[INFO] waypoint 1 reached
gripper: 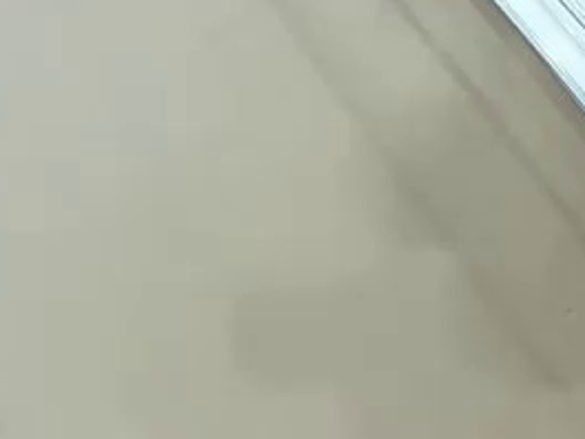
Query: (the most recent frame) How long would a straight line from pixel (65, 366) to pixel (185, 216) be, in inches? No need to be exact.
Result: 3 inches
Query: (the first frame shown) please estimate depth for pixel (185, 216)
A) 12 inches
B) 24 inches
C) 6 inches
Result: A
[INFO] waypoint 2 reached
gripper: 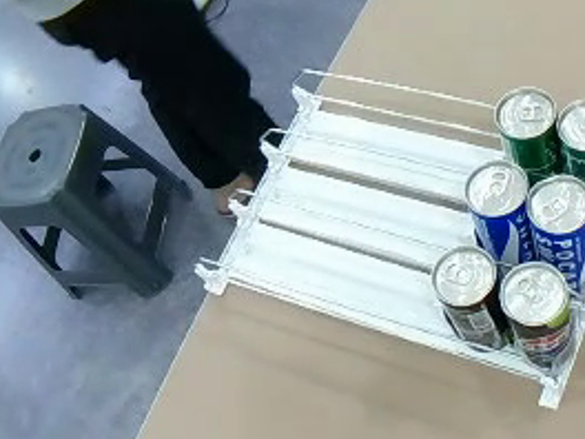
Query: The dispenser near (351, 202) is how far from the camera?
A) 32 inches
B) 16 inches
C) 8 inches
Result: A
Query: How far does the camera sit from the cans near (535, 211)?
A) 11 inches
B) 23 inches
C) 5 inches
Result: B
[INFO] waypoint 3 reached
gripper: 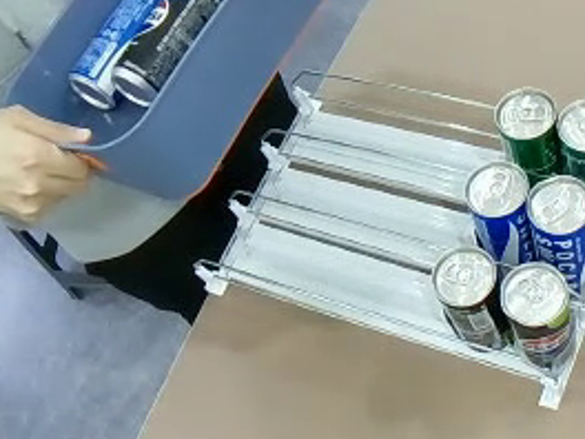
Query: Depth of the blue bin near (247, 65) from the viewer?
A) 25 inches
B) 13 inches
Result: A
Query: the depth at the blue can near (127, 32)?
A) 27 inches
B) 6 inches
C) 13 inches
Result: A
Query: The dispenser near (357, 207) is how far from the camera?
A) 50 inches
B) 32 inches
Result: B
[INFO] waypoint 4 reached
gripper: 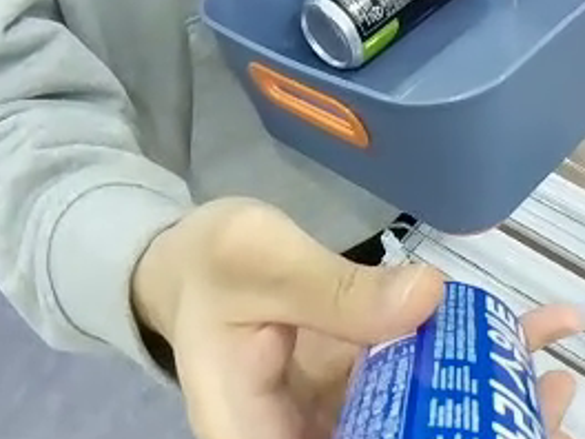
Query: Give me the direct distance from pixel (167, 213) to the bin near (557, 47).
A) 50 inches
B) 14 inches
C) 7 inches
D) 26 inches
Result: C
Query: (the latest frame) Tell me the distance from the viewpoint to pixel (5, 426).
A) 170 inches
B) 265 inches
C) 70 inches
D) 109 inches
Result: C
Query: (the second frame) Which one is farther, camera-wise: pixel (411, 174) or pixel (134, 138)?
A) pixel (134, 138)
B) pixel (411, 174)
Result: A
